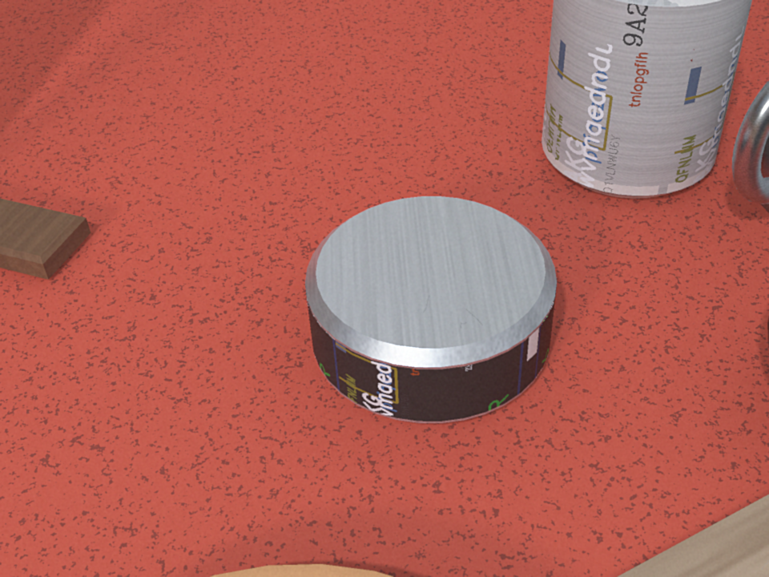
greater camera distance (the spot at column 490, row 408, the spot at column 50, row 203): spot at column 50, row 203
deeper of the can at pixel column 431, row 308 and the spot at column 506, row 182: spot at column 506, row 182
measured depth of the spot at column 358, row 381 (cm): 32
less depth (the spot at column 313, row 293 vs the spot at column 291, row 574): spot at column 291, row 574
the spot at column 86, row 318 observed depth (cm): 37
